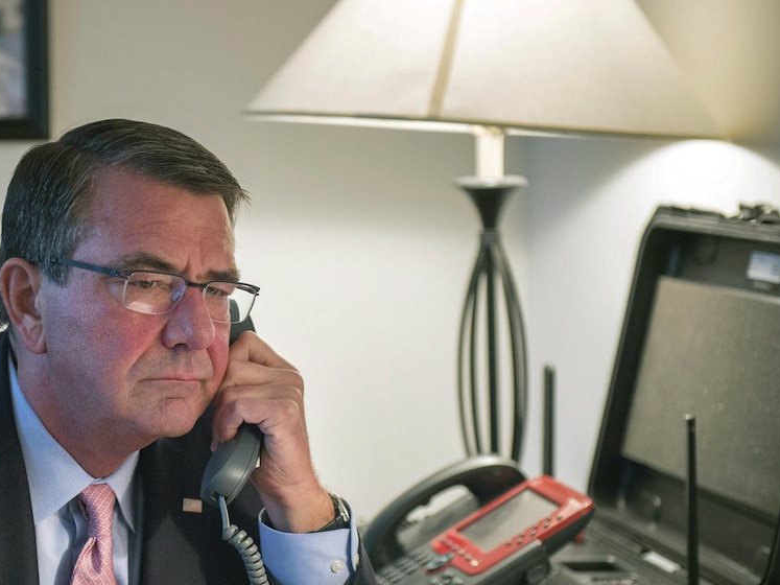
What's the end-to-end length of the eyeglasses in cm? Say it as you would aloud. fifteen centimetres
